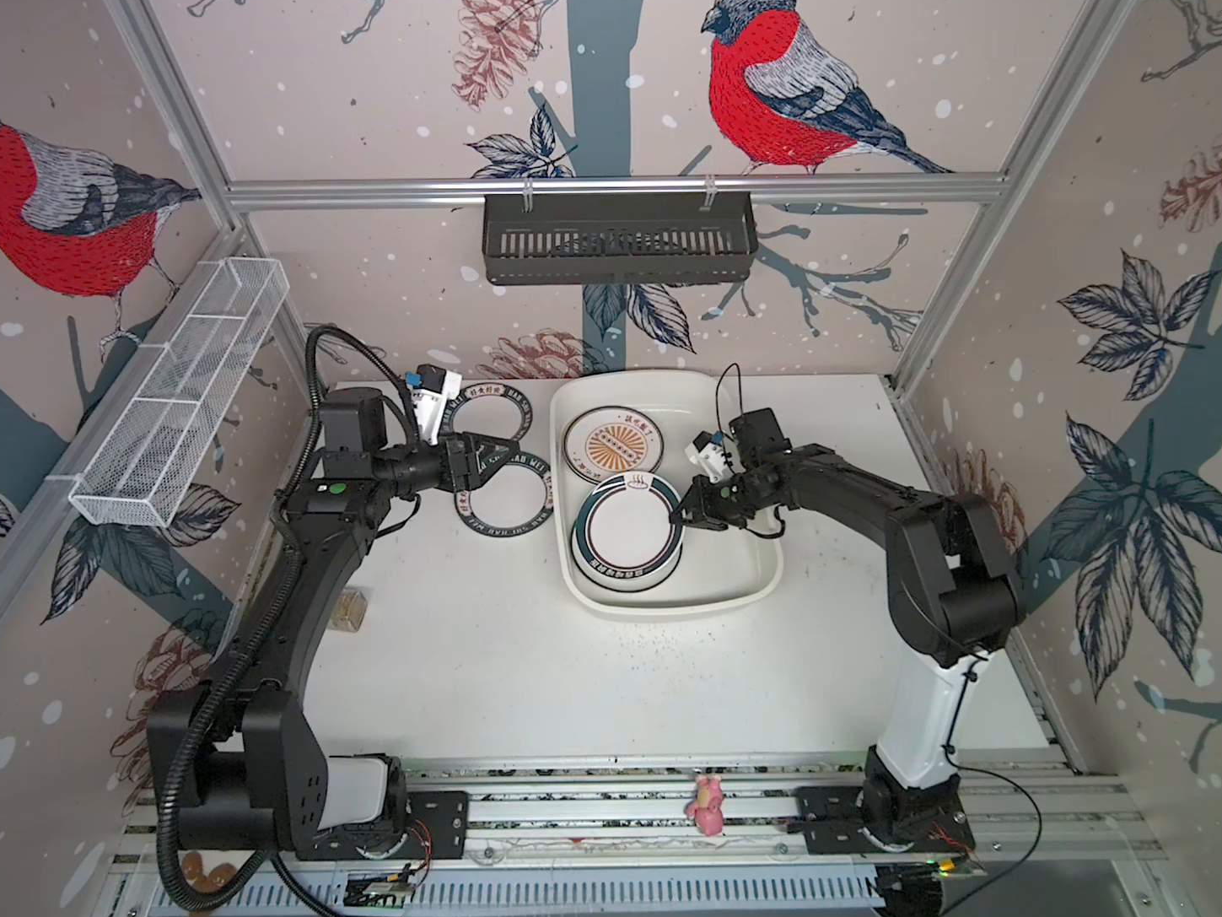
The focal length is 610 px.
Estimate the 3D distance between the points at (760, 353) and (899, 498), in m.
0.685
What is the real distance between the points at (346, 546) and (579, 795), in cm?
47.5
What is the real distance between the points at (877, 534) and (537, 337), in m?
0.769
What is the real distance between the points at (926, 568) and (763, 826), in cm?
44.5
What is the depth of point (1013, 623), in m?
0.532
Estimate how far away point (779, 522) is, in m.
0.851
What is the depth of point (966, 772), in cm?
64.2
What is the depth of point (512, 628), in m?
0.911
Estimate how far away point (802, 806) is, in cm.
75.6
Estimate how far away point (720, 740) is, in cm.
81.7
